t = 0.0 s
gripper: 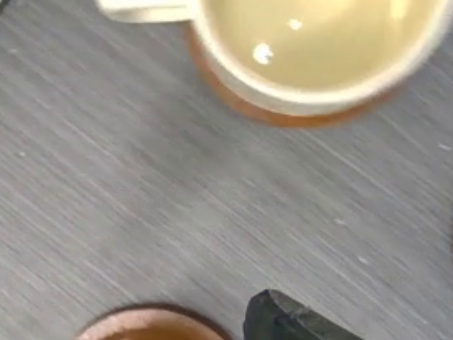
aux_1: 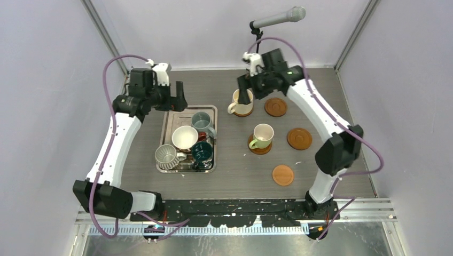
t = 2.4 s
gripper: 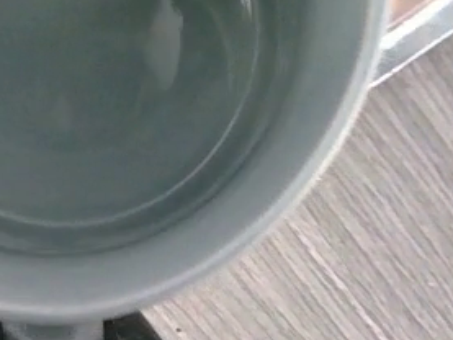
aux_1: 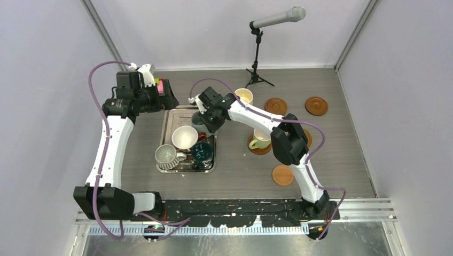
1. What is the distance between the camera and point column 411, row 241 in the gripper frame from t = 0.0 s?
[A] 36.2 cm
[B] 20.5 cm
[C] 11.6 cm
A
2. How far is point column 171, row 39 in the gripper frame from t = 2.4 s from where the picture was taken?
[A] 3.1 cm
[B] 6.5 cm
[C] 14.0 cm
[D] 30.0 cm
C
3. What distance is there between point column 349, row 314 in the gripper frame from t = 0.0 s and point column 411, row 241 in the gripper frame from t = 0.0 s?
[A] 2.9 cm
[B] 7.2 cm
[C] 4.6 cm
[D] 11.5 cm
C
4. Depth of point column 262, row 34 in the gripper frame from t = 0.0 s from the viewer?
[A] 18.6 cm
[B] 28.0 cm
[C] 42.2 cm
B
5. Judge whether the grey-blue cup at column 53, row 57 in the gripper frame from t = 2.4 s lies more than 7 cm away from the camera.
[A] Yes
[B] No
A
